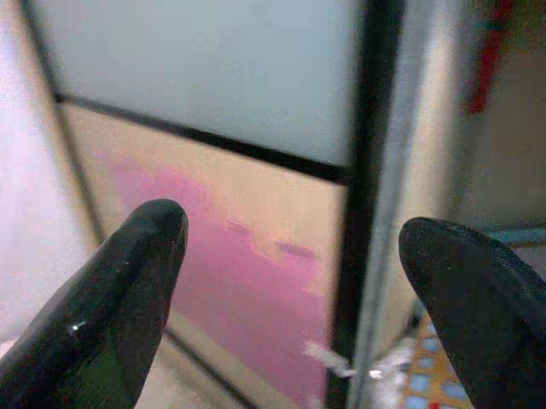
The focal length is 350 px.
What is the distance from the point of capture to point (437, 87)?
1.058 feet

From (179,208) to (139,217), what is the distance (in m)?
0.015

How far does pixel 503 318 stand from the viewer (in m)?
0.062

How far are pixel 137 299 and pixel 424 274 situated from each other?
69mm

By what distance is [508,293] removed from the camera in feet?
0.203

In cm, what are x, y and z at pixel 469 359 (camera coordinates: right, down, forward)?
(4.1, 3.3, 7.2)

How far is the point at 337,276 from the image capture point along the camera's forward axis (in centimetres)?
45.7

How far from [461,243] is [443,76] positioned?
0.297 metres

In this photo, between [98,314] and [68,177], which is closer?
[98,314]

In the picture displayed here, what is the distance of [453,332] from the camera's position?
78 millimetres

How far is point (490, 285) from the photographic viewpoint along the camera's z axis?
0.214 feet

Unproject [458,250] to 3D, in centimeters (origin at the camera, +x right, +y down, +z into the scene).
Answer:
(4.1, 1.1, 7.7)

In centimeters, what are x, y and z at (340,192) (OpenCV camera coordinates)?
(7.6, -1.3, 40.3)

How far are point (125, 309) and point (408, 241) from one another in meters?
0.075

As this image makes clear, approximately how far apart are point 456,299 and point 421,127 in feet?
0.980

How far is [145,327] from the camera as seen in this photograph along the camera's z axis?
7.1cm

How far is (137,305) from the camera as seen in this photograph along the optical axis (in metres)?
0.066

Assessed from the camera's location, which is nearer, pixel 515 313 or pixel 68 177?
pixel 515 313

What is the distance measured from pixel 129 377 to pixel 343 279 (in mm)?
409

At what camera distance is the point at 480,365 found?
0.069 m
